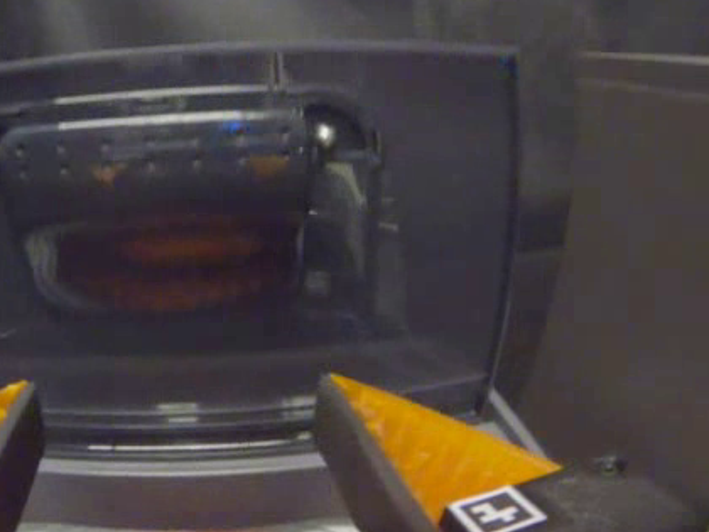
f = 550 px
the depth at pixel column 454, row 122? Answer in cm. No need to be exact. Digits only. 26
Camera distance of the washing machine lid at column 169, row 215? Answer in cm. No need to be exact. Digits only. 23
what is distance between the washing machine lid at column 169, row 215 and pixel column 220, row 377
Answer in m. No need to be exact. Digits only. 0.12
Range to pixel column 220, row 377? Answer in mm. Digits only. 295
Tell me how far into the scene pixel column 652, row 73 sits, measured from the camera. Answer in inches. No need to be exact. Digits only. 8
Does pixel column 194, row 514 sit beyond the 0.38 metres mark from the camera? no
